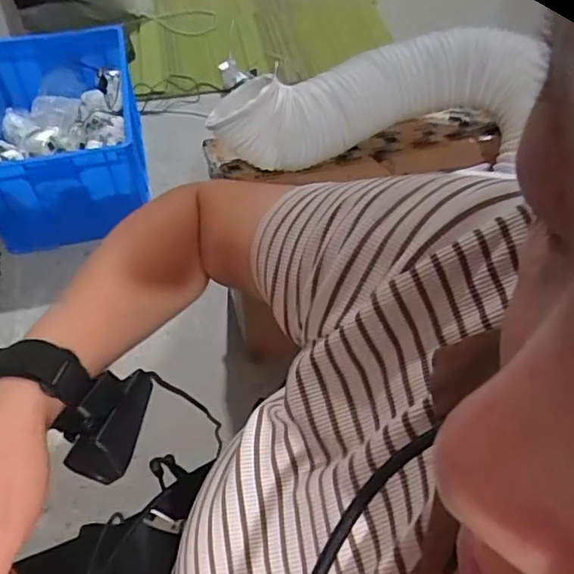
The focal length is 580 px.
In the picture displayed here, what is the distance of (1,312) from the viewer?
4.889 ft

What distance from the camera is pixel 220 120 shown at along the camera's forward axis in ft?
3.104

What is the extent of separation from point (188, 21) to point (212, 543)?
7.569ft

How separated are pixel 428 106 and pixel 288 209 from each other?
773 mm

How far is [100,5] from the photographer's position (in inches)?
98.68

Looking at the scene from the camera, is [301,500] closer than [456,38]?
Yes

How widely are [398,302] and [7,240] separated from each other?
60.43 inches

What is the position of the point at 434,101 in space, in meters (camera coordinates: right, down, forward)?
(0.263, -0.331, 1.028)

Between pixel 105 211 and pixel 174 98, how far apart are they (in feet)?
1.998

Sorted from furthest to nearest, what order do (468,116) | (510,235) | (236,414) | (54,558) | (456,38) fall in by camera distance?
(236,414) → (468,116) → (456,38) → (54,558) → (510,235)

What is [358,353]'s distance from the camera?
273mm

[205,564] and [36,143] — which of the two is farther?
[36,143]

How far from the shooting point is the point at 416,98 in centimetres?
101.9

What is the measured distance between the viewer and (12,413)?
30.9 cm

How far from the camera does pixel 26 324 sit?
1495 mm

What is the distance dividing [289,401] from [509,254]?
12.9cm

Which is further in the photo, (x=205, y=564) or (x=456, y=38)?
(x=456, y=38)

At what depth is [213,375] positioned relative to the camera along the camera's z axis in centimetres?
136.6

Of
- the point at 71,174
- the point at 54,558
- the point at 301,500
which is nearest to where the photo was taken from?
the point at 301,500

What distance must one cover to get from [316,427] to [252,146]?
75.0 cm

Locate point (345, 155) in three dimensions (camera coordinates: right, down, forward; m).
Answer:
(0.109, -0.244, 1.068)

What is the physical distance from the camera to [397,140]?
1.091 m

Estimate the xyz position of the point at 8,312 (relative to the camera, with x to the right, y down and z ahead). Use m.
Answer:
(-0.717, 0.065, 1.484)
